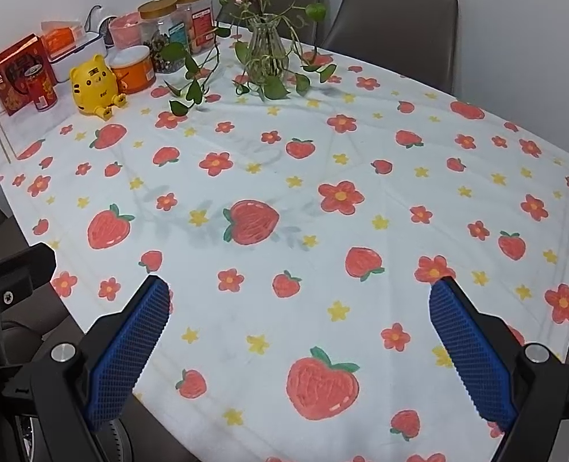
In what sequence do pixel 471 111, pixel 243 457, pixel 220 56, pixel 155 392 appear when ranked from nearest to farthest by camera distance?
pixel 243 457, pixel 155 392, pixel 471 111, pixel 220 56

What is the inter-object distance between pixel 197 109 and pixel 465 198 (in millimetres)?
531

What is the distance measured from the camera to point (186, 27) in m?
0.741

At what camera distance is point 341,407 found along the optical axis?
1.145 feet

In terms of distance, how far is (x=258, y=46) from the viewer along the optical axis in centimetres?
64.9

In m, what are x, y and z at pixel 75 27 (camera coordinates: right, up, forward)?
(-0.615, 0.559, 0.759)

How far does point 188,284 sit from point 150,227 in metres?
0.118

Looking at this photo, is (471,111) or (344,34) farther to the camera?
(344,34)

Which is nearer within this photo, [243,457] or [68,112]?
[243,457]

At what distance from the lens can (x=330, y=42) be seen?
1.109m

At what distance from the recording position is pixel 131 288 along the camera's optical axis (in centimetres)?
44.2

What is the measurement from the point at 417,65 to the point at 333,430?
108.7cm

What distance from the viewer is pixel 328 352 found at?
38.8 cm

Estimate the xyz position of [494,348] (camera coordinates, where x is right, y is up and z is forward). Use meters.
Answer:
(0.052, -0.031, 0.074)

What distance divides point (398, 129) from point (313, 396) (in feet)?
1.583

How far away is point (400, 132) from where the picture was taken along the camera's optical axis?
0.606 m

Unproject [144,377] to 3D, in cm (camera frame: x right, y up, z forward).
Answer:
(-16.5, -17.8, 37.1)

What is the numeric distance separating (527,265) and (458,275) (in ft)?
0.400

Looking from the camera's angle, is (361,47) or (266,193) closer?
(266,193)

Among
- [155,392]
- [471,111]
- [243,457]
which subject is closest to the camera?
[243,457]

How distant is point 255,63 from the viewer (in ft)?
2.214

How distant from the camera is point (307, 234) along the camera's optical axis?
1.594 feet

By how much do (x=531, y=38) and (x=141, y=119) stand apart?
1.159 m
